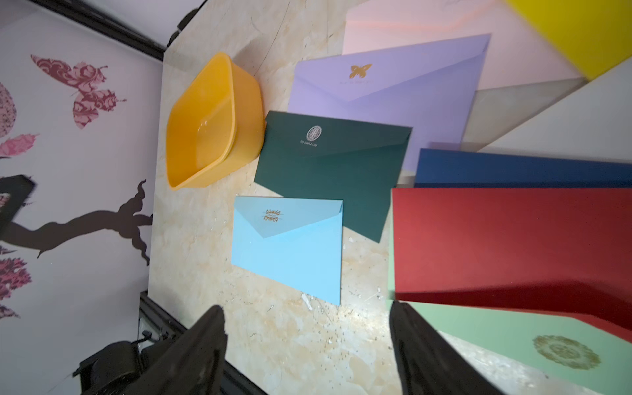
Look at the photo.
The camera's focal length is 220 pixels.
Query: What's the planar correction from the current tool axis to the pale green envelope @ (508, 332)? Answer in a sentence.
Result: The in-plane displacement from the gripper axis to the pale green envelope @ (508, 332) amounts to 14.0 cm right and 6.6 cm down.
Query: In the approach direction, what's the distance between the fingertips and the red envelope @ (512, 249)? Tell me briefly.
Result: Something like 5.9 cm.
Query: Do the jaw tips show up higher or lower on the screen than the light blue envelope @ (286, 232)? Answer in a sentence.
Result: In the frame, the jaw tips appear lower than the light blue envelope @ (286, 232).
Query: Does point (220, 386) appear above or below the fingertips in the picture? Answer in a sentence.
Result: Point (220, 386) appears below the fingertips in the picture.
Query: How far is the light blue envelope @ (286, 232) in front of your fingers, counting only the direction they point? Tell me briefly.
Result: About 19.1 cm along the axis.
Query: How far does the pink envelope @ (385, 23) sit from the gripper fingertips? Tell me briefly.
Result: Something like 27.4 cm.
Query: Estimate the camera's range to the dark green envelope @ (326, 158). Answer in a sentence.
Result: The camera is 27.8 cm from the dark green envelope @ (326, 158).
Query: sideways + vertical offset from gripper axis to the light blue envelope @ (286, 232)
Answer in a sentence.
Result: To center the light blue envelope @ (286, 232) on the tool axis, the gripper moves 3.3 cm left and 10.1 cm down.
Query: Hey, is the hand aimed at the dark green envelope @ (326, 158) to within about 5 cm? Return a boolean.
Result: True
